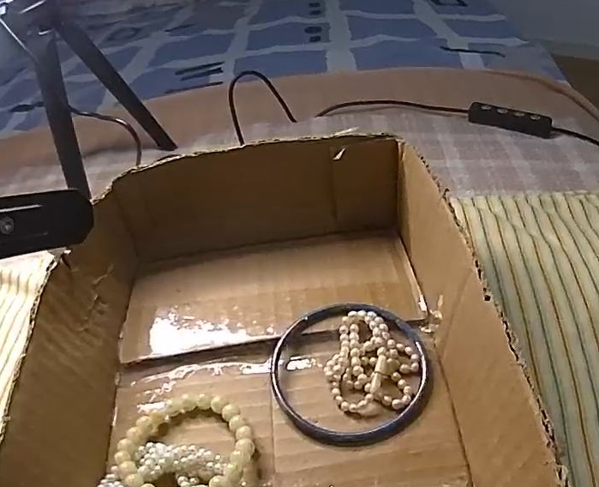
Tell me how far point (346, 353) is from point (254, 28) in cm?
68.8

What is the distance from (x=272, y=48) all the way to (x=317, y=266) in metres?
0.49

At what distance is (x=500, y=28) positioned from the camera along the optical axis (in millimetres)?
709

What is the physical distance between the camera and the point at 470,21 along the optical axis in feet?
2.43

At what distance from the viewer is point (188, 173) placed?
0.28 m

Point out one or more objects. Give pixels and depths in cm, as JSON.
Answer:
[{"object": "pearls", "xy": [370, 364], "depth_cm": 22.8}, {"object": "cardboard box", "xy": [513, 403], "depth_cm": 15.3}]

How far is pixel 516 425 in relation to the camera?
149mm

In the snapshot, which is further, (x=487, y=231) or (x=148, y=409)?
(x=487, y=231)

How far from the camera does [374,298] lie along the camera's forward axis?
259mm

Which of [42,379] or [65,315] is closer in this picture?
[42,379]

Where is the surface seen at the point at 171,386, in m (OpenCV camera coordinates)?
(-0.061, 0.066, 0.237)

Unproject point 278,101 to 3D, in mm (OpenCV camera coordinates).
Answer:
(-19, -134, 485)

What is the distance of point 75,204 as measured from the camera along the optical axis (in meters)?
0.16

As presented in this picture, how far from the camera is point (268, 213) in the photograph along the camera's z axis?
299mm

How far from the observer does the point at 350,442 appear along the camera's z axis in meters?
0.20

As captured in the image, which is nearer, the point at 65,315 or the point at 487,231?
the point at 65,315

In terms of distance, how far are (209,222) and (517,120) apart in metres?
0.27

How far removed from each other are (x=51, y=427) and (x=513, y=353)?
17.4 cm
